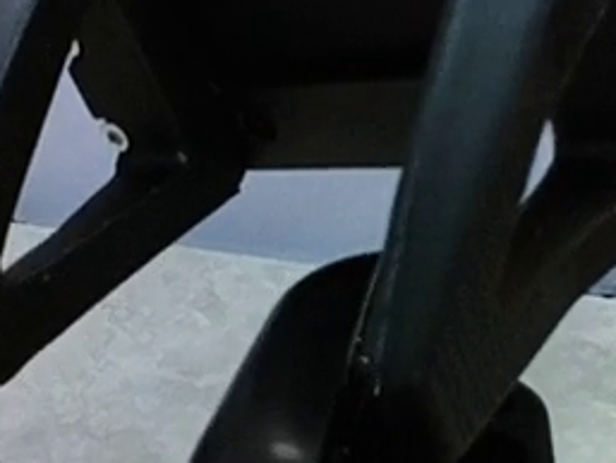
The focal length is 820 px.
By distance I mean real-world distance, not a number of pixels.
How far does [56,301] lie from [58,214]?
87.0cm

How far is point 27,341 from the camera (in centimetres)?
10.9

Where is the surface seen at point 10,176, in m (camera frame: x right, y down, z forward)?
(-0.040, -0.007, 0.105)

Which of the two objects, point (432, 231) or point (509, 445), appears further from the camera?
point (509, 445)

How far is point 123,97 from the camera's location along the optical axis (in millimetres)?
140

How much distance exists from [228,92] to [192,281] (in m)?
0.639

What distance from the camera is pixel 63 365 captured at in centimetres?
66.1

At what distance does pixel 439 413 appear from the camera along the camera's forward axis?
0.211 feet

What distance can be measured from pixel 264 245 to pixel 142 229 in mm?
742

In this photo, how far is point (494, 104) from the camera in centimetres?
6.9

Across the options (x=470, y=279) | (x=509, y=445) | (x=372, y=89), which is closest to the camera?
(x=470, y=279)

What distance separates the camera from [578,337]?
69.0 centimetres

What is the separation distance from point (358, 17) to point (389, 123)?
1.9cm

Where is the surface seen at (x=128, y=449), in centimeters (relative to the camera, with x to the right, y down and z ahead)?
(-13.4, 15.8, 57.4)

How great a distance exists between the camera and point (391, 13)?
0.130 metres

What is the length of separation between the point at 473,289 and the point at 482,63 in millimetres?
20

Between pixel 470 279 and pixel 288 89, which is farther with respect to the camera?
pixel 288 89

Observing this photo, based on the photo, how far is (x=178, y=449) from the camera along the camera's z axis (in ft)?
1.886

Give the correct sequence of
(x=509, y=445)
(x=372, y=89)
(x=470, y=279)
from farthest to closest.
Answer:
(x=372, y=89)
(x=509, y=445)
(x=470, y=279)

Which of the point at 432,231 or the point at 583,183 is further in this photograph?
the point at 583,183

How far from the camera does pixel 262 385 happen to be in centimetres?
7.9

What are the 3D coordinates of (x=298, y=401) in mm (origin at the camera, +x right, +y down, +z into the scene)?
(-1, 16, 75)

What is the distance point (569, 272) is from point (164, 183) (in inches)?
2.94
